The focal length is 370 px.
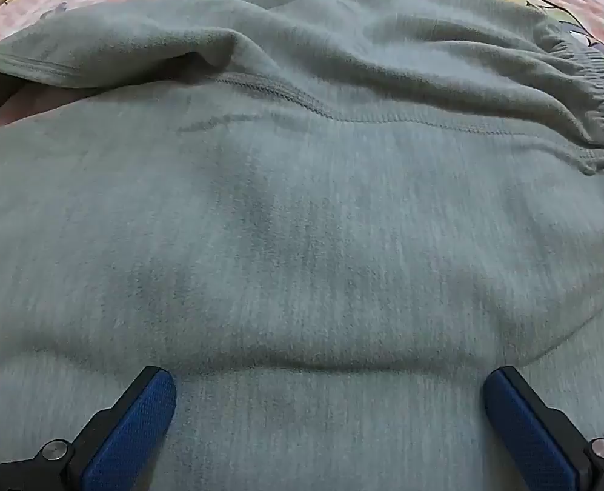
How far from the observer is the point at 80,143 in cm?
14.4

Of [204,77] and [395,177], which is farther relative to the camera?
[204,77]

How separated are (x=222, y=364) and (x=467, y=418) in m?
0.069

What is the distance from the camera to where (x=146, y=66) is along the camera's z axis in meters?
0.152

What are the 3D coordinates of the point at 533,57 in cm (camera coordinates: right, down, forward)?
(12.9, -11.0, 16.3)

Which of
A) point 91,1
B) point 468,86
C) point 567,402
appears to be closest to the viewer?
point 567,402

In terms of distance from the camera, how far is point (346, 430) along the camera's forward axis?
0.286 feet

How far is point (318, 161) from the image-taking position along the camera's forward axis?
0.130 metres

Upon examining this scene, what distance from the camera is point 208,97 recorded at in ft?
0.490

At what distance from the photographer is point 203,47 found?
0.474 ft

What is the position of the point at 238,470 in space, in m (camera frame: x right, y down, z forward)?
(-0.018, 0.058, 0.084)

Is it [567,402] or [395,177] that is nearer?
[567,402]

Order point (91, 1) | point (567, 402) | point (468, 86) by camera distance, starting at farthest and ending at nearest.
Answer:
point (91, 1), point (468, 86), point (567, 402)

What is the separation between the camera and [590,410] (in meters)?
0.081

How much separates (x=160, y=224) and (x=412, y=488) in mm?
110

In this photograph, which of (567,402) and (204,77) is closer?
(567,402)

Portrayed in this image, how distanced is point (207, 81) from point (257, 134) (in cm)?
4.6

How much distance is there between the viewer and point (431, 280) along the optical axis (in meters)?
0.104

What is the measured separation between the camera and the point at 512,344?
94mm

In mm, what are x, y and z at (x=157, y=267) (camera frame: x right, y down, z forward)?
(-45, 6, 110)

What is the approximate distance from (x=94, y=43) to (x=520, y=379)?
0.709ft

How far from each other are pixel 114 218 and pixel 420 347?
4.31 inches

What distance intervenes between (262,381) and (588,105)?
0.192 m
